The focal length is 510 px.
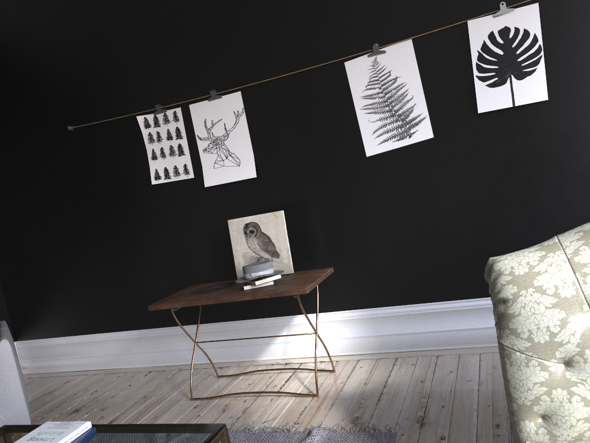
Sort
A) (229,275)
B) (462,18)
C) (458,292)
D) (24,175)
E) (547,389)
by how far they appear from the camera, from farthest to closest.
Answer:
1. (24,175)
2. (229,275)
3. (458,292)
4. (462,18)
5. (547,389)

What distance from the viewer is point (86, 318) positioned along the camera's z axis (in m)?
4.69

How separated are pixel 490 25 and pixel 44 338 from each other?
463cm

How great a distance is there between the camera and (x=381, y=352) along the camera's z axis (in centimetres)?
370

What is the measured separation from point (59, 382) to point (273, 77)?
128 inches

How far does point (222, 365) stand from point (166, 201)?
1412 mm

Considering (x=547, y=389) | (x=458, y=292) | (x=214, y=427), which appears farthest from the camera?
(x=458, y=292)

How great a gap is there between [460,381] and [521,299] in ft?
5.13

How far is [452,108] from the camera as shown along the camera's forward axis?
330cm

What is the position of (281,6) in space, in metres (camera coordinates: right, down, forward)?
(-0.09, -1.58, 3.58)

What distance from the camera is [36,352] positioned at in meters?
4.96

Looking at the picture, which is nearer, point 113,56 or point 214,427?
point 214,427

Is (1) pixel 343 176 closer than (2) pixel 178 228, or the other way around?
(1) pixel 343 176

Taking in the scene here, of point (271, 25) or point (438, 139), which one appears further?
point (271, 25)

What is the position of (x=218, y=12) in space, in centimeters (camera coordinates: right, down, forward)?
(-57, -161, 375)

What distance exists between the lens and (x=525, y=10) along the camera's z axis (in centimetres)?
305

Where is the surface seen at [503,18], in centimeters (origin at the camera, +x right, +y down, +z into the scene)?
(127, -129, 310)

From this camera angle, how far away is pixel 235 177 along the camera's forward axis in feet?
12.8

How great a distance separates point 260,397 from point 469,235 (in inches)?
68.6

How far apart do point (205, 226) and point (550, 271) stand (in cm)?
292

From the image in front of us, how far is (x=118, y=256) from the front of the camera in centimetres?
444

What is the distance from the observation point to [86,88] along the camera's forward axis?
4.27 meters

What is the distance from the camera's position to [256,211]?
3908mm
